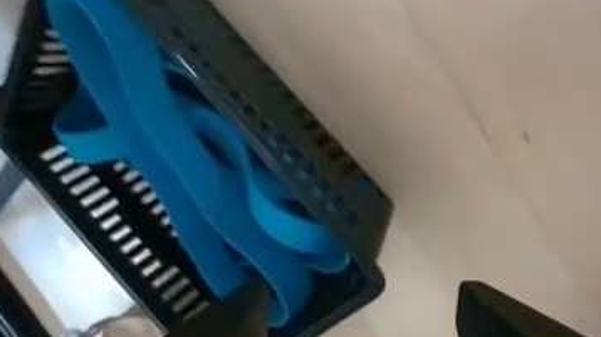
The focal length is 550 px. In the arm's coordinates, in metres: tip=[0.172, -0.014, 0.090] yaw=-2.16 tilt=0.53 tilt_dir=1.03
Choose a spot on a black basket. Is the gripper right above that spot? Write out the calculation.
Black basket: pixel (99, 195)
Where the gripper would land: (490, 164)
Error right in the image ≈ -0.173 m
Error up in the image ≈ -0.030 m
Image right, in the arm's axes = (cos(yaw), sin(yaw)) = (cos(-2.16), sin(-2.16)) = (-0.556, -0.831)
Image up, in the arm's axes = (-sin(yaw), cos(yaw)) = (0.831, -0.556)
Move = error right × image right + error up × image up = -0.173 × (-0.556, -0.831) + (-0.030) × (0.831, -0.556) = (0.071, 0.160) m
Goal = tip + move = (0.172, -0.014) + (0.071, 0.160) = (0.243, 0.146) m
Distance to move = √(0.071² + 0.160²) = 0.175 m
Lined up (within 0.02 m)? 0.175 ≥ 0.02, so no
